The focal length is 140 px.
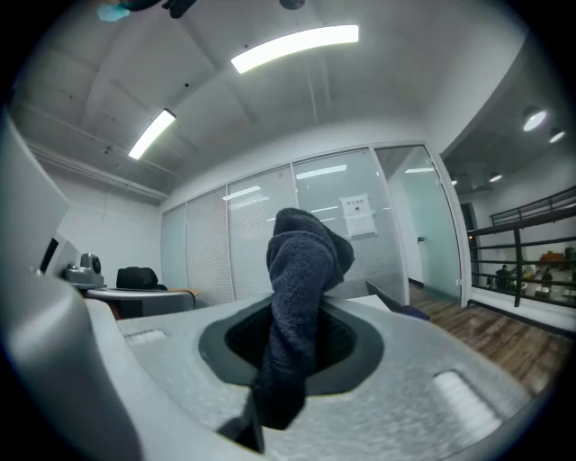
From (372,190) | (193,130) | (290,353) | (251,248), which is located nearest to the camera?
(290,353)

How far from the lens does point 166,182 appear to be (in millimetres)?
2969

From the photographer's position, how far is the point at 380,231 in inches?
56.79

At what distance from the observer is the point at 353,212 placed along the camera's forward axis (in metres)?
1.556

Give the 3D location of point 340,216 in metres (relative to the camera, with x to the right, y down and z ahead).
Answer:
(0.614, -0.129, 1.595)

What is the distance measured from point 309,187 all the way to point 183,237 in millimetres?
2630

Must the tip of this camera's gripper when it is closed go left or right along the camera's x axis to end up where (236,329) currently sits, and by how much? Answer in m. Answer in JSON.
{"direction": "left", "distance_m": 0.020}

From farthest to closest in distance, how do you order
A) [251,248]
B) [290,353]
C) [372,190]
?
[251,248] → [372,190] → [290,353]

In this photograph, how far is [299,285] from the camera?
0.076m

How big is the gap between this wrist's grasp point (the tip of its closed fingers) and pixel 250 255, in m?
1.875

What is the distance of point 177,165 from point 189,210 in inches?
66.52

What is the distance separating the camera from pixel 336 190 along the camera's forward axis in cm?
166.0

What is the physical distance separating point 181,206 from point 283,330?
3493 millimetres

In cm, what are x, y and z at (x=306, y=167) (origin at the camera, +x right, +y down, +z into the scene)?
(23.2, -83.9, 183.2)

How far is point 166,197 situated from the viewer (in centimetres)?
274.3

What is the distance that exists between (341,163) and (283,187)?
86.9 centimetres

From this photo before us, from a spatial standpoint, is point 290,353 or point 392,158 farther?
point 392,158

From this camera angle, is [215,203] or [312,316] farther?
[215,203]

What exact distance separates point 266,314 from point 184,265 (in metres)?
3.113

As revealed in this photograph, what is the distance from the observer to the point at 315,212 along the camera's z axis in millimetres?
1690

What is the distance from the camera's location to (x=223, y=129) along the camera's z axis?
2.386 m

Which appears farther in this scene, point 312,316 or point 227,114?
point 227,114

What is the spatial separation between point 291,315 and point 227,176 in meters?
2.628

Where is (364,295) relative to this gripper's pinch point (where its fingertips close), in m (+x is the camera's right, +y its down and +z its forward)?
(0.867, 0.736, 1.249)

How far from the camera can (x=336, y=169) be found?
170.8 centimetres

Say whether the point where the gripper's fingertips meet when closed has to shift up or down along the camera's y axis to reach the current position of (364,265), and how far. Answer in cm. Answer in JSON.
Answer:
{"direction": "down", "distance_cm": 38.3}

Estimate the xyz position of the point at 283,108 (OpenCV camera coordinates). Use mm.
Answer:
(-119, -2320, 2169)
